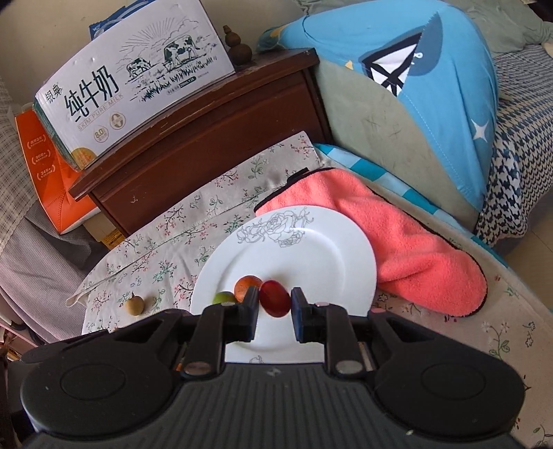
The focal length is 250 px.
[request] i need the depth for pixel (193, 208)
[reply] 414 millimeters
[request] How much farther into the scene does pixel (281, 155) lie than pixel (431, 295)?
[reply] 249 millimeters
[request] Which one is more distant from the lens: pixel (213, 82) or pixel (418, 45)?
[reply] pixel (213, 82)
[request] what depth is pixel (329, 191) at
[reply] 303 millimeters
[request] What's the distance from my viewpoint to pixel (281, 40)?
[reply] 421 millimeters
